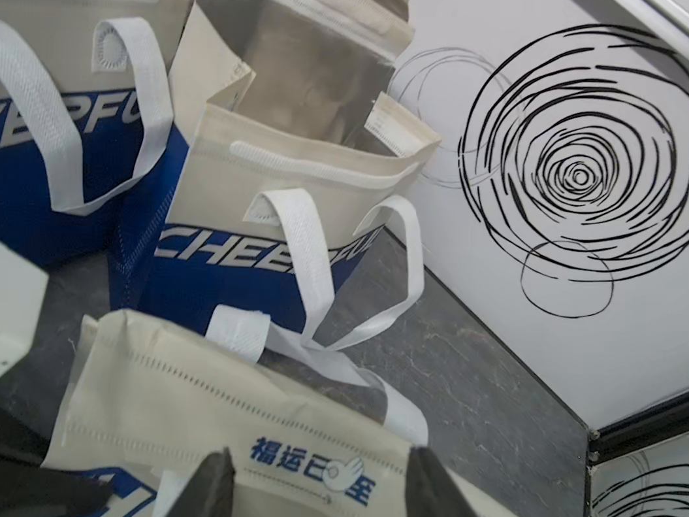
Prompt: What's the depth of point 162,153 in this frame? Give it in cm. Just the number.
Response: 31.5

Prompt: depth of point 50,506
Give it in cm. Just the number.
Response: 18.0

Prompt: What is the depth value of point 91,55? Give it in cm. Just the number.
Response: 26.6

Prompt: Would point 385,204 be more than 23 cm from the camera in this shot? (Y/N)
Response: Y

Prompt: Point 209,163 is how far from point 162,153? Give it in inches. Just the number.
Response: 4.1

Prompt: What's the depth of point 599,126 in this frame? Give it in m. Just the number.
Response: 0.567

